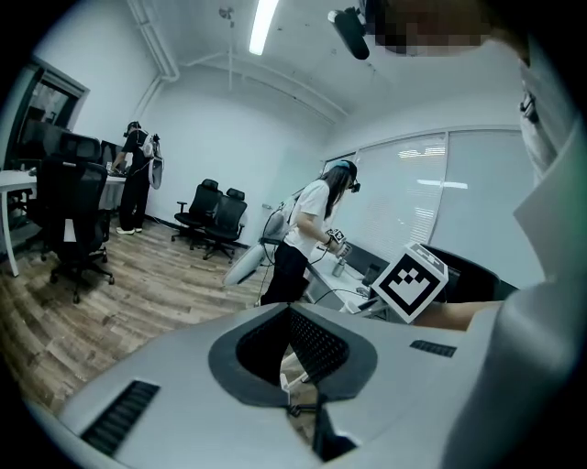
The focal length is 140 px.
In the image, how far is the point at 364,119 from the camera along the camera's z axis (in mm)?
1797

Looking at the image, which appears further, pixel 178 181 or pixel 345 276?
pixel 178 181

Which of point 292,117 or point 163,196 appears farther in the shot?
point 292,117

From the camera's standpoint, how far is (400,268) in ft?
0.435

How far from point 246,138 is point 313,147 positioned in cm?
139.9

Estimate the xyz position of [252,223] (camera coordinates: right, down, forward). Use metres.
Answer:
(-0.783, -0.251, 2.763)

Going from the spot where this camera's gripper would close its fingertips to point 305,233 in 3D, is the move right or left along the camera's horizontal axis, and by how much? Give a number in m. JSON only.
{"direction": "right", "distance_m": 0.085}

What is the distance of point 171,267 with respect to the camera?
134.1 cm

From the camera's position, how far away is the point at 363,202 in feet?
5.115

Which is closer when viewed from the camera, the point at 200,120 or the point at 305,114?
the point at 200,120

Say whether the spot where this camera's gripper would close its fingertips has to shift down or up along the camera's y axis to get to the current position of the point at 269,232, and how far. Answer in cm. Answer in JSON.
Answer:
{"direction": "up", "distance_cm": 7.4}

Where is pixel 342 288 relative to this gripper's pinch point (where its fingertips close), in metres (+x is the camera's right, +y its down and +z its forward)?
(0.336, 0.301, 0.753)

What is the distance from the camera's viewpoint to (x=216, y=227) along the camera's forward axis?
2.201 metres

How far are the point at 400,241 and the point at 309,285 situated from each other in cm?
144.4

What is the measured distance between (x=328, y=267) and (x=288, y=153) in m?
2.436

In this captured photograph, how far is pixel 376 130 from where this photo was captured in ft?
5.076

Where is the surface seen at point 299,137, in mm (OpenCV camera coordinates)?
(176, -2050, 2553)

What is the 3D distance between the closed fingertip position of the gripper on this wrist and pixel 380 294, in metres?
0.105

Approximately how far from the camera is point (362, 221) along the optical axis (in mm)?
1510

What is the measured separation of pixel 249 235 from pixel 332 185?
225.0 centimetres

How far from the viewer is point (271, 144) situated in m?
2.437

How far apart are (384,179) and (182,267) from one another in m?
2.645

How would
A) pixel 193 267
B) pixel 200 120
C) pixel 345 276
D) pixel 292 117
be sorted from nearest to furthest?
pixel 345 276 < pixel 193 267 < pixel 200 120 < pixel 292 117

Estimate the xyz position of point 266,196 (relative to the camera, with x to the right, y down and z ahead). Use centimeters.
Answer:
(-49.3, -78.0, 269.5)

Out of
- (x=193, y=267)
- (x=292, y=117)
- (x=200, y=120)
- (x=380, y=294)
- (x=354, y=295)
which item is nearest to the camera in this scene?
(x=380, y=294)

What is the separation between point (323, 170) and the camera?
2.720 m

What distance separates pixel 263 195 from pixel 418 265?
277.6 centimetres
